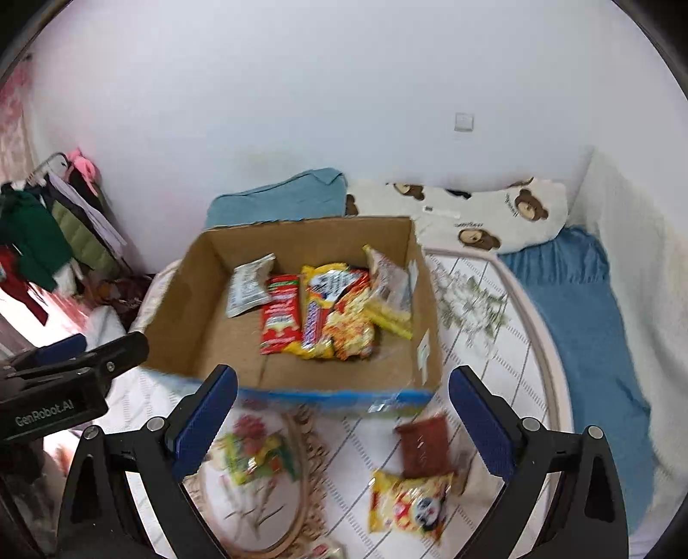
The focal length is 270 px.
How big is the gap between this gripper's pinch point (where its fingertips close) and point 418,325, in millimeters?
207

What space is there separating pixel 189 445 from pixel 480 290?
45.4cm

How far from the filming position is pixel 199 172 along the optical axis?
1.107m

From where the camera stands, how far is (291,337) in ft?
1.175

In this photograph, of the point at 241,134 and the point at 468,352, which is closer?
the point at 468,352

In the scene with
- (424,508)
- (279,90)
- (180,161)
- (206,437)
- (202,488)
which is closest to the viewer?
(206,437)

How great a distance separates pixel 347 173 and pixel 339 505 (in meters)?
1.143

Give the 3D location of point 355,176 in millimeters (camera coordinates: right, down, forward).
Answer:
(59, -505, 1092)

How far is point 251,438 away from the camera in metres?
0.292

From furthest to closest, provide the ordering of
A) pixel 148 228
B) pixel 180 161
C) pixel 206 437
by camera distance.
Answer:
pixel 148 228 → pixel 180 161 → pixel 206 437

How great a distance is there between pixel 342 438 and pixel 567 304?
35.57 inches

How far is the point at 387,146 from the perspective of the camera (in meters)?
0.969

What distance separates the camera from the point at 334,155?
102.6 cm

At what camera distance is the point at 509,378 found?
0.294 m

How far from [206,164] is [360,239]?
111.9 cm

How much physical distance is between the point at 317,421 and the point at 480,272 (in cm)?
37.5

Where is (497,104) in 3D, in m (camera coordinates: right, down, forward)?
(0.613, -0.737, 0.722)

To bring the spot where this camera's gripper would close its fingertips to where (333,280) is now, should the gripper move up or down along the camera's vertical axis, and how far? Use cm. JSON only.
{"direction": "up", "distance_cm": 5.3}

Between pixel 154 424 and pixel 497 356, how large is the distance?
384 millimetres

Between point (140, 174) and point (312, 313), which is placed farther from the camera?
point (140, 174)

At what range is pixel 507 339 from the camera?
1.102 ft

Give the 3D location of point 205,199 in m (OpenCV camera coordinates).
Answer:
(-0.734, -0.492, 1.237)

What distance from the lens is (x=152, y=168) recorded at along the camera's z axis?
1.067m

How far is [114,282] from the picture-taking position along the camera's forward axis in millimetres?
1567

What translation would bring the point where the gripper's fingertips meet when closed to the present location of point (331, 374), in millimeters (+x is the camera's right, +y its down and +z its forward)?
(-15, 68, 196)

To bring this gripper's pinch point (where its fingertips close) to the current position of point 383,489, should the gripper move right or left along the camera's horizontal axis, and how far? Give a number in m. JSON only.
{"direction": "right", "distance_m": 0.044}

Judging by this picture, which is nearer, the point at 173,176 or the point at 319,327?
the point at 319,327
